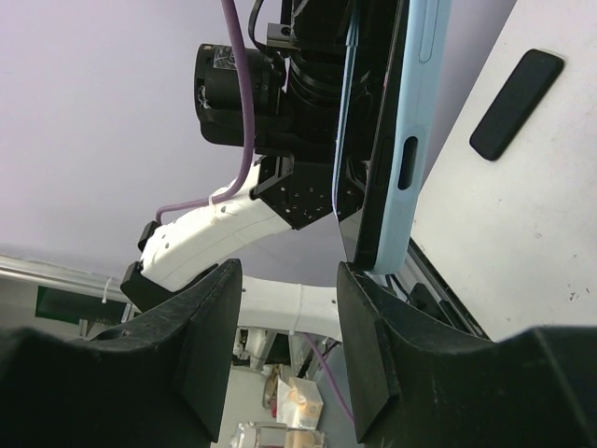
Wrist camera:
- how far is the light blue phone case at (418, 103) from the slab at (516, 91) in real life
(in centimetres) Round it.
= 50
- Which is the more faraway one, the slab at (516, 91) or the light blue phone case at (418, 103)?
= slab
- Range to the surface at (271, 184), in centimetres? Round it.
= 31
- Please tell me the depth of the surface at (339, 279) as seen from the camera. (in centimetres) Round it.
= 14
- How far do you reckon the surface at (339, 279) is from the surface at (165, 317), in centimetres? Round it.
= 7
- Of the surface at (165, 317) and the surface at (22, 217), which one is farther from the camera?
= surface at (22, 217)
